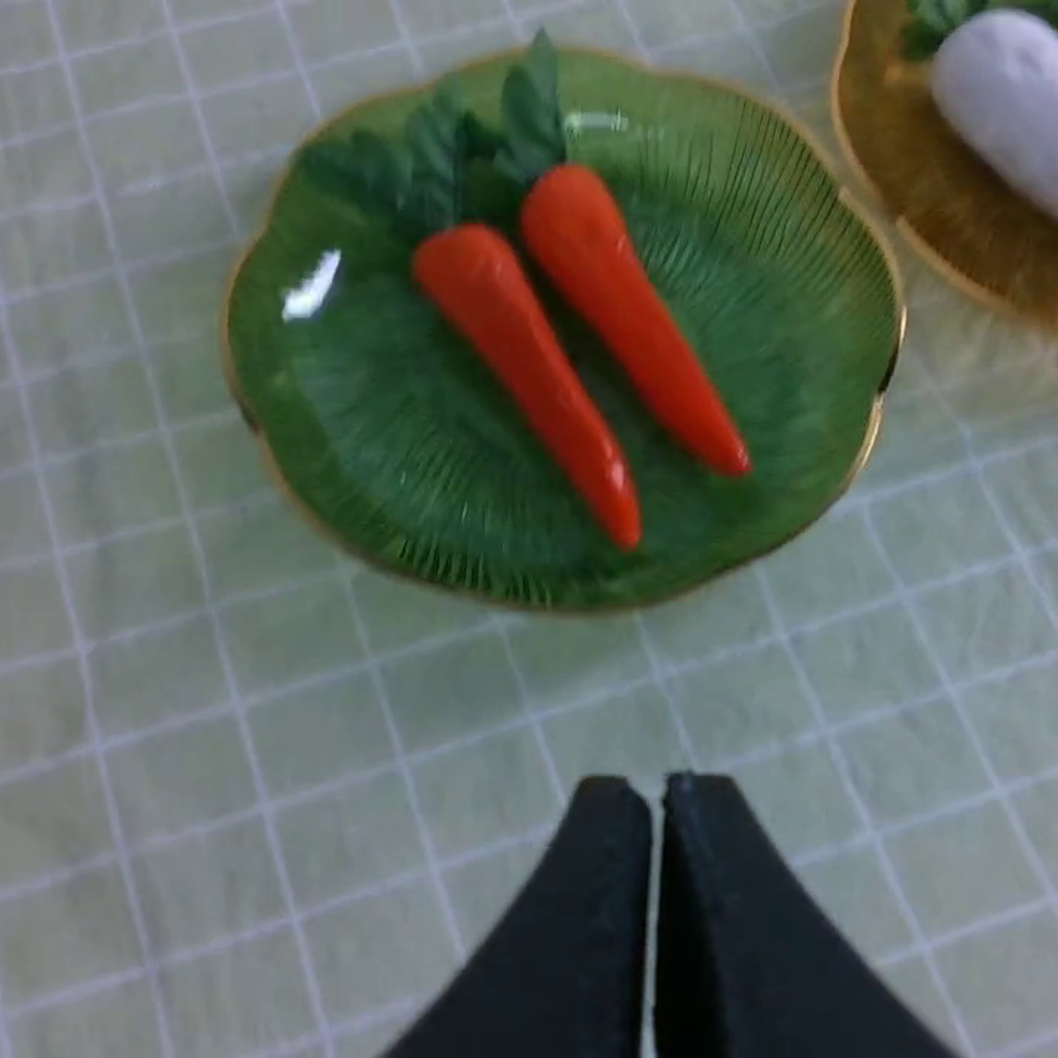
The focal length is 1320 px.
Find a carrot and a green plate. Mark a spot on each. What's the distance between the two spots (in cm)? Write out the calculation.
Carrot: at (576, 237), depth: about 50.5 cm
Green plate: at (407, 460), depth: about 50.6 cm
Offset in the image plane: about 10.7 cm
Depth offset = 50.6 - 50.5 = 0.1 cm
Straight-line distance = sqrt(offset in the image plane^2 + depth offset^2) = sqrt(10.7^2 + 0.1^2) = 10.7 cm
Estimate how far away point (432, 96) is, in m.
0.522
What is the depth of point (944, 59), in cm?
54.6
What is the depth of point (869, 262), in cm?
50.7
